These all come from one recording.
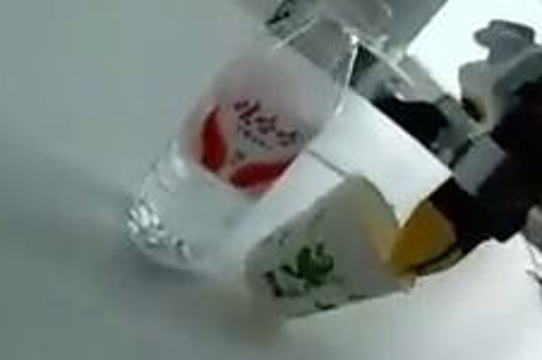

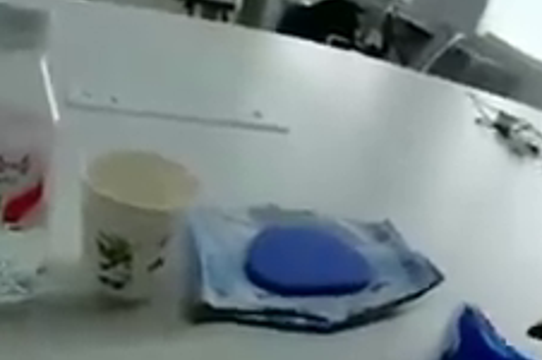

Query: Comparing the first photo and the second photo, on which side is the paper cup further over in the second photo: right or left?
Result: Left
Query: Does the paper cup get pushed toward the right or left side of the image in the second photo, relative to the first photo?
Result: Left
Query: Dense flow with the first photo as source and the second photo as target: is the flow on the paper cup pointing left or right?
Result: Left
